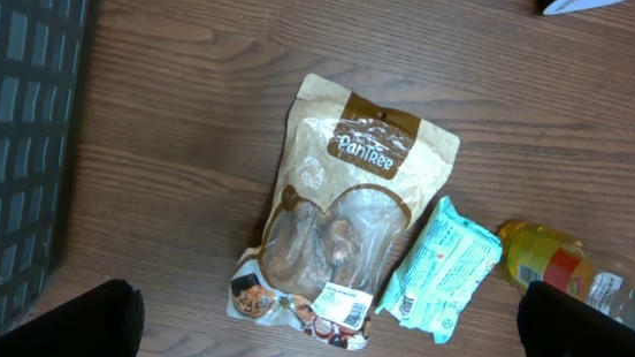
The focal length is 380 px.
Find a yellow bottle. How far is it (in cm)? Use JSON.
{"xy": [598, 276], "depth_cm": 24.9}
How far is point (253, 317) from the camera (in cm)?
32.5
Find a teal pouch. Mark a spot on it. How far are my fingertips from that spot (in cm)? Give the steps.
Where the fingertips would meet: at (313, 302), depth ≈ 9.5 cm
Teal pouch: at (456, 253), depth ≈ 33.7 cm
Ahead = object depth - fingertip depth = 33.7 - 9.5 = 24.2 cm
Right of the fingertips ≈ 12.6 cm
Down from the fingertips ≈ 4.2 cm
Total distance = √(ahead² + right² + down²) = √(24.2² + 12.6² + 4.2²) = 27.6 cm
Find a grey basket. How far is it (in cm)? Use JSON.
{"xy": [18, 1], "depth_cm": 20.4}
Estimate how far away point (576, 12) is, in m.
0.35
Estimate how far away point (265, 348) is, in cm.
36.6
